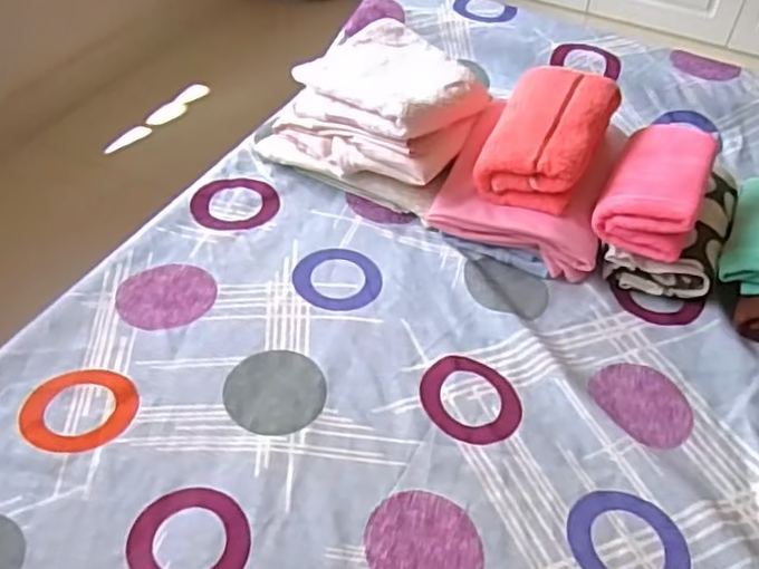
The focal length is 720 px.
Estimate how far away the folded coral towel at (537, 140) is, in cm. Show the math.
Opposite edges: (581, 71), (509, 206)
True span ~ 17.0 cm
Span in pixels = sqrt((581 - 509)**2 + (206 - 71)**2) = 153 px
Depth = focal length * true span / span in pixels = 720 * 17.0 / 153 = 80.0 cm
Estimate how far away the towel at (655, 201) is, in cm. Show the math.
Opposite edges: (683, 124), (629, 252)
True span ~ 14.9 cm
Span in pixels = sqrt((683 - 629)**2 + (252 - 124)**2) = 139 px
Depth = focal length * true span / span in pixels = 720 * 14.9 / 139 = 77.2 cm
